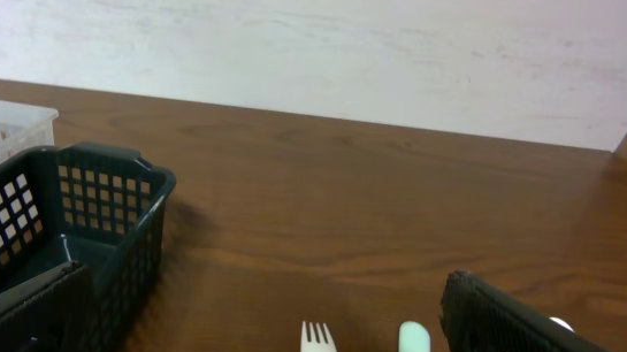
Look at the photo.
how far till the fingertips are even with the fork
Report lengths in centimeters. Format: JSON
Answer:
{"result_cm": 11.5}
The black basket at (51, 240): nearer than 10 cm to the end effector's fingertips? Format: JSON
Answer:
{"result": false}
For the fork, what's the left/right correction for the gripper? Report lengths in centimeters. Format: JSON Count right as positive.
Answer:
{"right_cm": 3.8}
